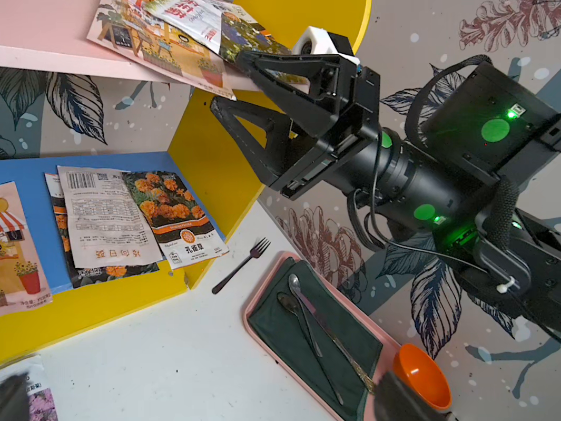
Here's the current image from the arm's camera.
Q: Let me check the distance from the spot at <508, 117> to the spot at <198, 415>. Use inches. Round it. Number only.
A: 19
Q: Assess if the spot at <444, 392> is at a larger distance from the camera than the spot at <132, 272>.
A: Yes
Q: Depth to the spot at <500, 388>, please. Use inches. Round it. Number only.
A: 31
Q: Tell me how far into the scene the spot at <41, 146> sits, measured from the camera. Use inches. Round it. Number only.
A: 24
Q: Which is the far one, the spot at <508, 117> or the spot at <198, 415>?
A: spot at <198, 415>
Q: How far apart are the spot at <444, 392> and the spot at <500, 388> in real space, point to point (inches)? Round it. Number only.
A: 4
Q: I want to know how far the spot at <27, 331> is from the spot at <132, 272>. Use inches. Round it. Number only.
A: 7
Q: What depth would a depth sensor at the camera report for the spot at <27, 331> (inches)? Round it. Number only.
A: 17
